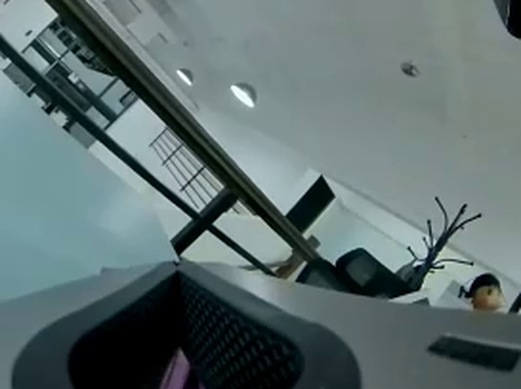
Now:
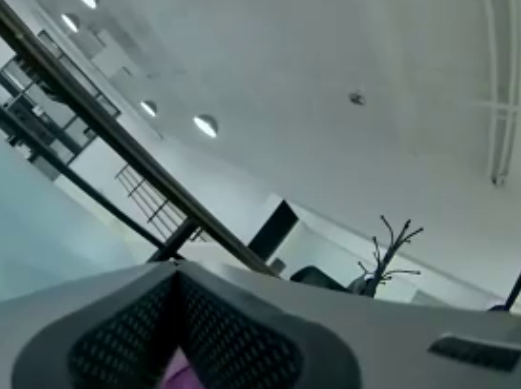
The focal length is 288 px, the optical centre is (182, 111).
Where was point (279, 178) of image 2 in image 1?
[319, 151]
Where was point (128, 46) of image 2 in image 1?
[164, 12]
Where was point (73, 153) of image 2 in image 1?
[109, 120]
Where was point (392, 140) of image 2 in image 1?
[441, 118]
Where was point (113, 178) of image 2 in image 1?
[150, 144]
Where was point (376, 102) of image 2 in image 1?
[430, 74]
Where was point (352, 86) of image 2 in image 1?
[404, 56]
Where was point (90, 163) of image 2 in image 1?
[127, 128]
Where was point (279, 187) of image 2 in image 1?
[318, 162]
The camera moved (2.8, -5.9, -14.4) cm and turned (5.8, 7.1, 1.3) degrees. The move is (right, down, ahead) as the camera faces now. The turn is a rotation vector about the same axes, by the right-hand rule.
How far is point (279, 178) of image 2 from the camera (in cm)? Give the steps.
In image 1: (319, 151)
Lens distortion: too large to triangulate
Depth by eye ≈ 553.4 cm
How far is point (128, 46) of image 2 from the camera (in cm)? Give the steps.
In image 1: (164, 12)
Lens distortion: small
With the camera's turn undone = (164, 12) rotated by (-5.8, -7.1, -1.3) degrees = (127, 43)
Parallax in y = 43 - 46 = -3 px, too small to triangulate
Depth by eye ≈ 597.9 cm
